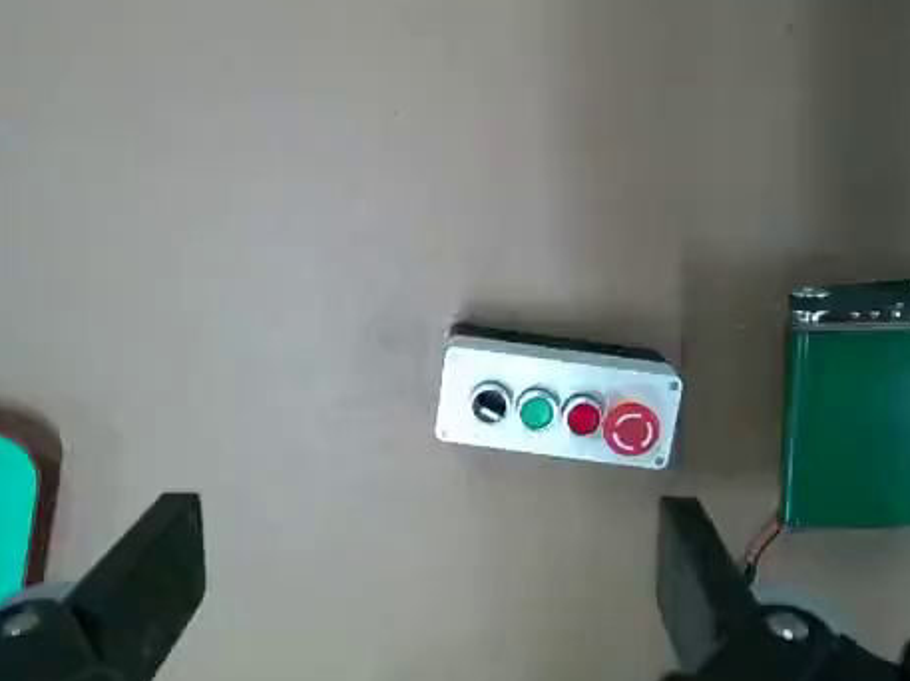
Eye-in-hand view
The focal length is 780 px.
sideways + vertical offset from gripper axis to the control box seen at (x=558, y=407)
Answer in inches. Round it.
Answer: right 2, down 4
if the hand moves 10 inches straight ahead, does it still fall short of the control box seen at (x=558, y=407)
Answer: Yes
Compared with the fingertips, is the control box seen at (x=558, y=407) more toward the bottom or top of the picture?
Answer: Top
